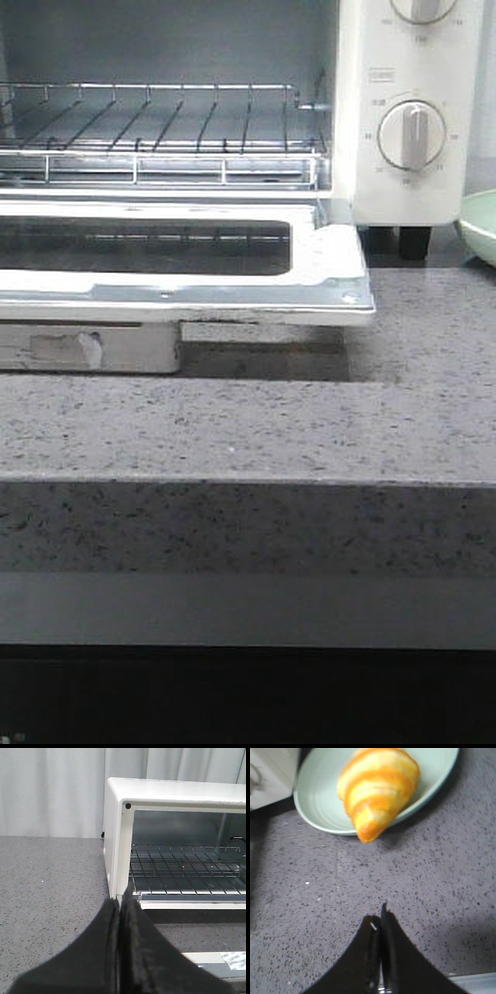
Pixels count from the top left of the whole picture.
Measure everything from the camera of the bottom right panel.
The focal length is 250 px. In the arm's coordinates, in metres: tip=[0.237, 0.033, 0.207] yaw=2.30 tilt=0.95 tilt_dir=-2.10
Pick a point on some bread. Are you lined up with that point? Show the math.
Bread: at (377, 789)
Where the gripper would land if lowered straight down: (431, 964)
Offset right in the picture: about -0.015 m
Offset up in the picture: about 0.132 m
Picture right, in the arm's axes = (cos(yaw), sin(yaw)) = (cos(2.30), sin(2.30)) = (-0.666, 0.746)
Picture up, in the arm's axes = (-sin(yaw), cos(yaw)) = (-0.746, -0.666)
Move = offset right * picture right + offset up * picture up = -0.015 * (-0.666, 0.746) + 0.132 * (-0.746, -0.666) = (-0.088, -0.099) m
New position = tip + move = (0.237, 0.033) + (-0.088, -0.099) = (0.149, -0.066) m
Distance to move = sqrt((-0.088)^2 + (-0.099)^2) = 0.132 m
Lined up (within 0.02 m)? 0.132 >= 0.02, so no
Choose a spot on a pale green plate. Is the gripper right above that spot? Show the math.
Pale green plate: at (317, 796)
Where the gripper would land if lowered straight down: (431, 964)
Offset right in the picture: about -0.115 m
Offset up in the picture: about 0.203 m
Picture right, in the arm's axes = (cos(yaw), sin(yaw)) = (cos(2.30), sin(2.30)) = (-0.666, 0.746)
Picture up, in the arm's axes = (-sin(yaw), cos(yaw)) = (-0.746, -0.666)
Move = offset right * picture right + offset up * picture up = -0.115 * (-0.666, 0.746) + 0.203 * (-0.746, -0.666) = (-0.075, -0.221) m
New position = tip + move = (0.237, 0.033) + (-0.075, -0.221) = (0.162, -0.188) m
Distance to move = sqrt((-0.075)^2 + (-0.221)^2) = 0.233 m
Lined up (within 0.02 m)? 0.233 >= 0.02, so no
